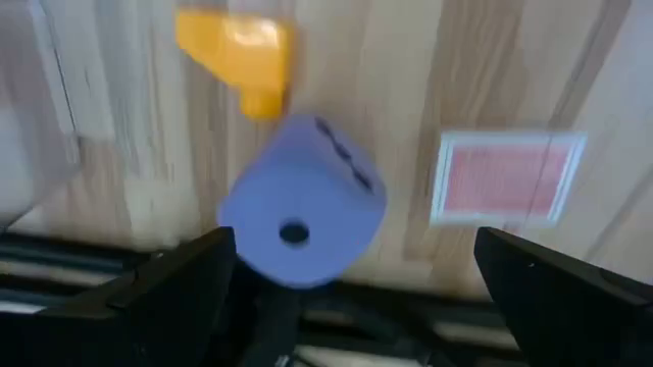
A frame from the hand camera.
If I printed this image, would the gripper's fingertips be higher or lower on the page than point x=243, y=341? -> higher
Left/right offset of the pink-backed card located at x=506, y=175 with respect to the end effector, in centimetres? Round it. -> right 11 centimetres
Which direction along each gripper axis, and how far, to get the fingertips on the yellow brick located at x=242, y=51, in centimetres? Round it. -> left 6 centimetres, up 6 centimetres and forward 10 centimetres
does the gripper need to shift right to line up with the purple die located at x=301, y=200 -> no
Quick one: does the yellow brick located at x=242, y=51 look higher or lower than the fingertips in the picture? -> higher
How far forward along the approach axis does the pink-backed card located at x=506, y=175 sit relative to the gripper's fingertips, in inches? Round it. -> 5 inches
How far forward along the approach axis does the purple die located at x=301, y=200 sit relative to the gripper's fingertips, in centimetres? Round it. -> 6 centimetres
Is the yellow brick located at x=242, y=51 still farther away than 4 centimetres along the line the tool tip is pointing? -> yes
